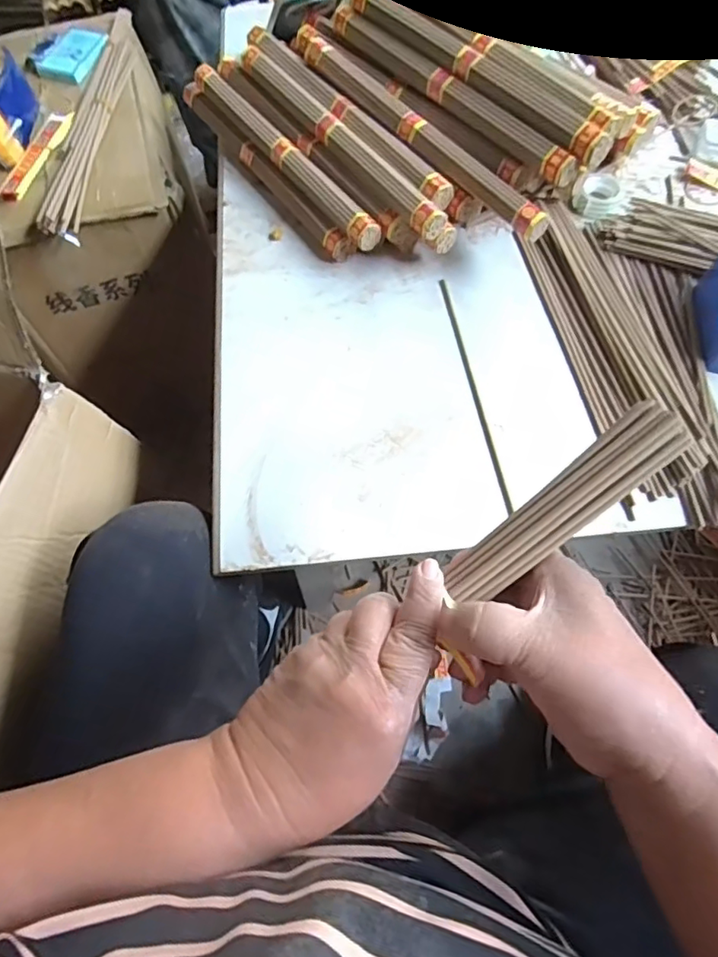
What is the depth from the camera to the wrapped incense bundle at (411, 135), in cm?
54.6
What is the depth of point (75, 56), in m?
0.761
